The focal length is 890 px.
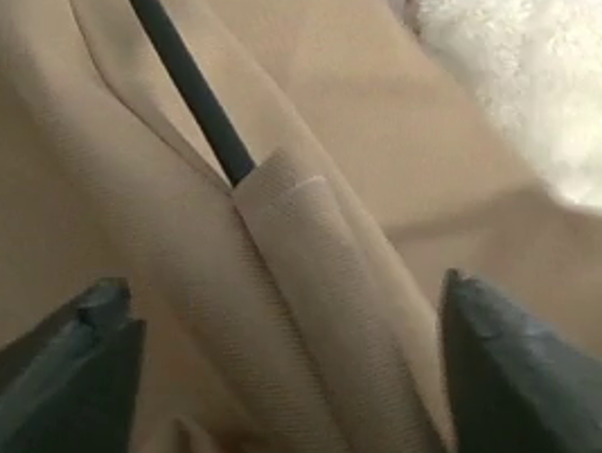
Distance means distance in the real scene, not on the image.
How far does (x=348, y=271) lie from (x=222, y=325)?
0.028 metres

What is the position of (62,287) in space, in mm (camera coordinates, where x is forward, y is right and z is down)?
(211, -57, 14)

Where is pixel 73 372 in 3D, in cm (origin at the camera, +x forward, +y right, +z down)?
(10.5, -2.7, 1.7)

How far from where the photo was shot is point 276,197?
16.2cm

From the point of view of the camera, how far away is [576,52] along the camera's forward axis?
37.5cm

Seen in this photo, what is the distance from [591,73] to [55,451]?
0.336 meters

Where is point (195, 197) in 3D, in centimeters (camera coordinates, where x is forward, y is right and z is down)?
(17.2, -2.0, -0.6)

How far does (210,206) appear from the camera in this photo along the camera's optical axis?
171 millimetres

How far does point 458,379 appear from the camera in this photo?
13.2 cm

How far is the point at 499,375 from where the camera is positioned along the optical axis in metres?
0.106

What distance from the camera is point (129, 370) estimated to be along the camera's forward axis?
0.139 m

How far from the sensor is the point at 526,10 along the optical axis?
0.365 m

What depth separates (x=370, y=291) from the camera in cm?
16.0

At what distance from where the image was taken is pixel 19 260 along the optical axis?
21.1 centimetres
